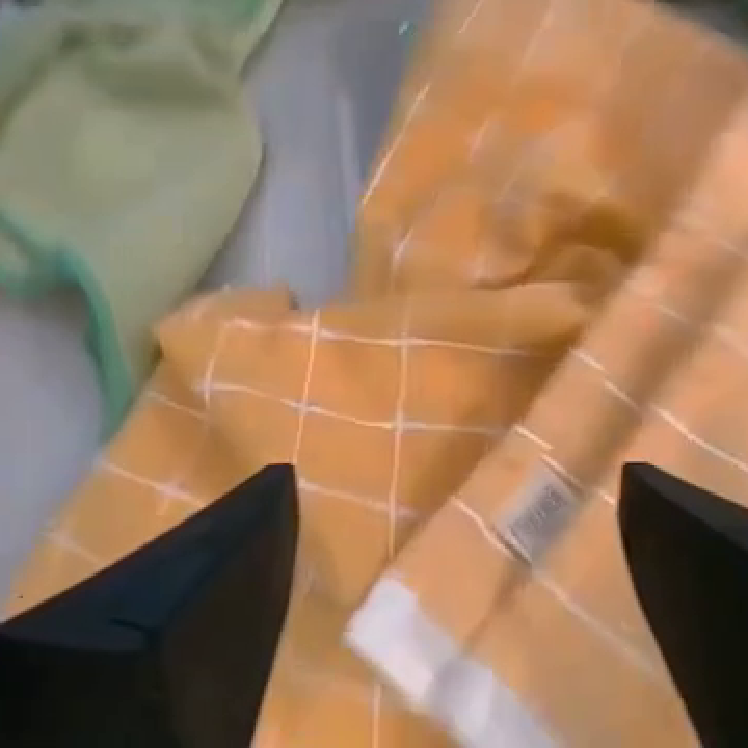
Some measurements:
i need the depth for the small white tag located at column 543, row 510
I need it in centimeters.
The depth is 21.5 cm.

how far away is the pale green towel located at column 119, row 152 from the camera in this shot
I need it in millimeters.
316 mm.

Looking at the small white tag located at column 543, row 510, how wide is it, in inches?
Around 0.7 in across.

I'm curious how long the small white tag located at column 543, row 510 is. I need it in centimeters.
That's around 2.7 cm.

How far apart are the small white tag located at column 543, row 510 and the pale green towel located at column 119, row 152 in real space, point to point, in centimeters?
Roughly 25.2 cm.

